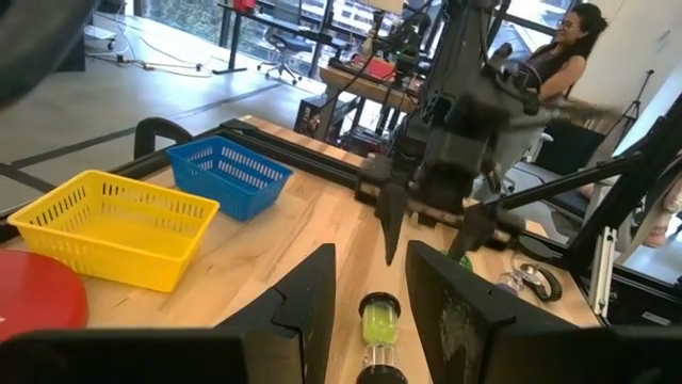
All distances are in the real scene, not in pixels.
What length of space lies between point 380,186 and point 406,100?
1531 millimetres

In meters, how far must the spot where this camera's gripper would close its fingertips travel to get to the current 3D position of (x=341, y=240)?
0.412

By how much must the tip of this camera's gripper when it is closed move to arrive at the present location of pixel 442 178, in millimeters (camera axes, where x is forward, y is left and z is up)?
(261, -97, 37)

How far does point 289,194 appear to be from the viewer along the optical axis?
0.592m

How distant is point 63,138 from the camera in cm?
213.1

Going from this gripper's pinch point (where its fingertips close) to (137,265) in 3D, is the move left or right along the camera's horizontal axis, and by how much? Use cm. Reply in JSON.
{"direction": "left", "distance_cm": 20.2}

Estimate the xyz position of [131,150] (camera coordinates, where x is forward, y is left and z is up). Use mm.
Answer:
(2227, 1377, 287)

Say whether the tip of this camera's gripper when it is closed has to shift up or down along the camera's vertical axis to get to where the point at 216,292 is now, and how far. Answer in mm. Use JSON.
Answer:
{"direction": "down", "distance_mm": 85}

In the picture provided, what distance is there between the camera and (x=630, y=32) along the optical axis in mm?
3194

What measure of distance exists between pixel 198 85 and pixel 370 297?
3944 mm

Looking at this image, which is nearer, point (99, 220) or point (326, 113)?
point (99, 220)

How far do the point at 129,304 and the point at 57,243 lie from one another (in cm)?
8.3

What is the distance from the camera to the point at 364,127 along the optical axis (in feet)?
10.707

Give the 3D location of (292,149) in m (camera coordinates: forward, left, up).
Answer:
(0.740, 0.109, 0.097)

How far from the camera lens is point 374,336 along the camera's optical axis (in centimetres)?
35.3

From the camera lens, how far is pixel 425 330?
8.9 centimetres

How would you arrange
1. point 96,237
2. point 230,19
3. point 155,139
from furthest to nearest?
point 230,19 > point 155,139 > point 96,237

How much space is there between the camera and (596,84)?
342.7 cm

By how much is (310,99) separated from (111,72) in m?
2.220

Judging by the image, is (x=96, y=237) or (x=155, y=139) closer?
(x=96, y=237)

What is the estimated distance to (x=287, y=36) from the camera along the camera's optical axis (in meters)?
4.640

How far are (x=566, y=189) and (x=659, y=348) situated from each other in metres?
0.654

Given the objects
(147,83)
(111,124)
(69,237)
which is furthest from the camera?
(147,83)

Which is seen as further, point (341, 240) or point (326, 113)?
point (326, 113)

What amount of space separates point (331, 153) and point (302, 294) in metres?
0.754

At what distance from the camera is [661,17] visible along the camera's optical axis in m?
3.096

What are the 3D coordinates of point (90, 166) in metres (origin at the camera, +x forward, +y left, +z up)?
(1.958, 1.452, 0.162)
